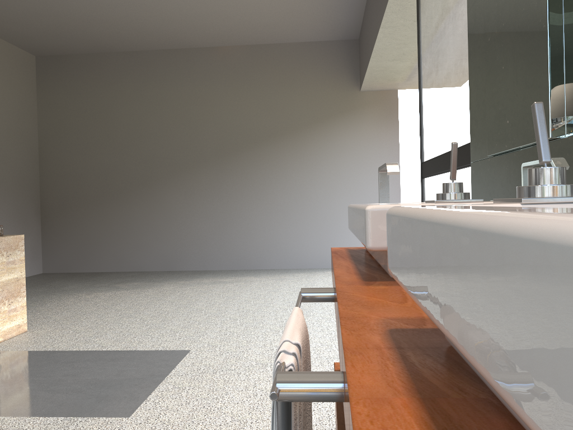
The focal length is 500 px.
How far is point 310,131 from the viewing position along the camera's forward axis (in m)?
6.57

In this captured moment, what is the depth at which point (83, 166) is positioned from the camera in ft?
22.4

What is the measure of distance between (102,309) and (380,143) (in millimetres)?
3984

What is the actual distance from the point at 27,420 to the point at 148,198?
4.88m

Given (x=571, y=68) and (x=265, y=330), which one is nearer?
(x=571, y=68)

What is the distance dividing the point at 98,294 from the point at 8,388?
8.67 ft

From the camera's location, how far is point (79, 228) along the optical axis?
269 inches

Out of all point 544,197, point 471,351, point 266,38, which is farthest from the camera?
point 266,38

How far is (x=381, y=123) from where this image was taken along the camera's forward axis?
6493 mm

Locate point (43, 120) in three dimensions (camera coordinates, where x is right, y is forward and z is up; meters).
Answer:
(-3.36, 6.86, 1.24)

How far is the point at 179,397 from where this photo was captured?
7.39 feet

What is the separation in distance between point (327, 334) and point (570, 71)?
252cm

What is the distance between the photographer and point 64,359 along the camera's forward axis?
9.41 feet

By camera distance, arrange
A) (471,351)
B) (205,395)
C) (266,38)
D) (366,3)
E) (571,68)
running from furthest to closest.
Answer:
(266,38) > (366,3) > (205,395) > (571,68) > (471,351)

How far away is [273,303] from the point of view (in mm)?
4320

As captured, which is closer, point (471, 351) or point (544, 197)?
point (471, 351)

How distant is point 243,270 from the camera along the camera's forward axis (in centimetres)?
662

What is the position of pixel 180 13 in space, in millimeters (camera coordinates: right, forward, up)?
(-1173, 5491, 2171)

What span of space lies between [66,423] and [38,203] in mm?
5525

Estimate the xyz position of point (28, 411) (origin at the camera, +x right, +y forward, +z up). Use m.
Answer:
(-1.11, 2.14, -0.87)

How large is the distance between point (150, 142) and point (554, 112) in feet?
20.5

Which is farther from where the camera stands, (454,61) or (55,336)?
(454,61)

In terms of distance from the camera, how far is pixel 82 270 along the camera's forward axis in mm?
6840
